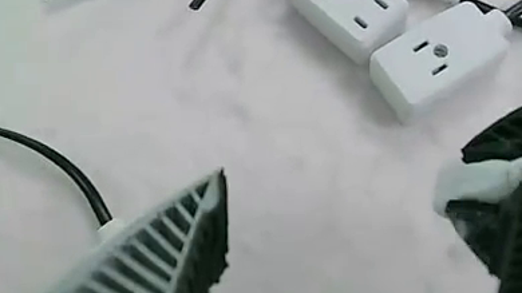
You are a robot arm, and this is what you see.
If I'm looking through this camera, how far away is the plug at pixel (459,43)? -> About 9.4 inches
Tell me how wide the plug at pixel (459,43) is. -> About 1.1 inches
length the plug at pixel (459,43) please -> About 2.3 inches
